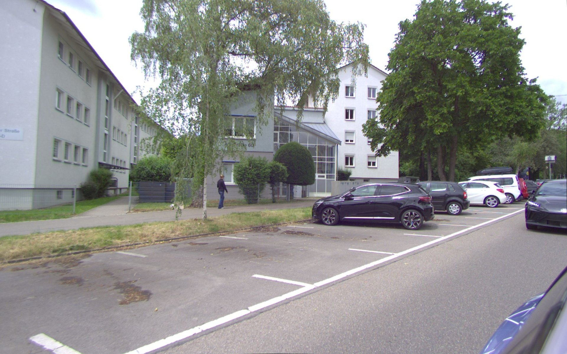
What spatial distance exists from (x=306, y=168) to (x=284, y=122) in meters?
9.08

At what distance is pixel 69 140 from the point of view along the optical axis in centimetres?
1703

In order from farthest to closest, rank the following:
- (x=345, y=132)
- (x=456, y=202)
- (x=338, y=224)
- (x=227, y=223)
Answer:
(x=345, y=132)
(x=456, y=202)
(x=338, y=224)
(x=227, y=223)

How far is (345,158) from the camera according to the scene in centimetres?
3355

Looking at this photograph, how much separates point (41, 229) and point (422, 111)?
2272cm

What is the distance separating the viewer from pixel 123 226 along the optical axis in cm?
840

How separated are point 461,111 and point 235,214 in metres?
18.6

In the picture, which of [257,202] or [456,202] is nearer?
[456,202]

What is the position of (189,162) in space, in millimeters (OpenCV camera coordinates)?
(-2601, -300, 8440)

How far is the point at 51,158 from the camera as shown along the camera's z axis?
15.1 meters

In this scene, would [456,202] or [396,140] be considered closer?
[456,202]

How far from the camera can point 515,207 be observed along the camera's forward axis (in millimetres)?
14641

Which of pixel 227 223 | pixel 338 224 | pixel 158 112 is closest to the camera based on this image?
pixel 158 112

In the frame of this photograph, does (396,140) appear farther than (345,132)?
No

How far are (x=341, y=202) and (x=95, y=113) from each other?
770 inches

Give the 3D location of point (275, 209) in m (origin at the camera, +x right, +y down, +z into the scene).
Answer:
(-0.21, 1.62, 13.93)

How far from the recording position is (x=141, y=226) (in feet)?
27.6

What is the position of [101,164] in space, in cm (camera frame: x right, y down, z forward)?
(-1322, -67, 2178)

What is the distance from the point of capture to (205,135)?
8.92 metres

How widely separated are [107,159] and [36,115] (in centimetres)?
1011

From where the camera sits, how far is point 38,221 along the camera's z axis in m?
9.71

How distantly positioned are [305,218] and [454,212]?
264 inches

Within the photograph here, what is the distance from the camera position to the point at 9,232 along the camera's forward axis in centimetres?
799
